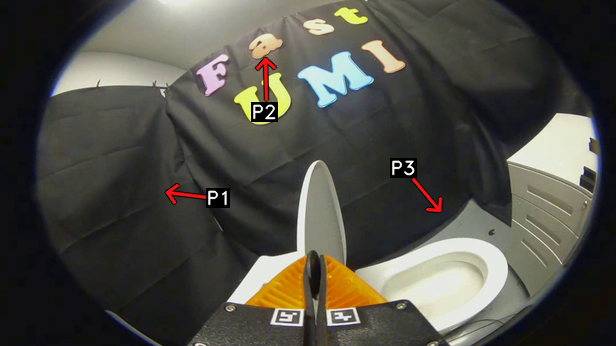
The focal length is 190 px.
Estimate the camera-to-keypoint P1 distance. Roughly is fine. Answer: 0.88 metres
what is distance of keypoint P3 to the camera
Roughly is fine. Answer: 1.02 metres
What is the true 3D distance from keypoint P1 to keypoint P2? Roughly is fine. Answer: 1.08 metres
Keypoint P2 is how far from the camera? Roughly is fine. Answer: 0.98 metres
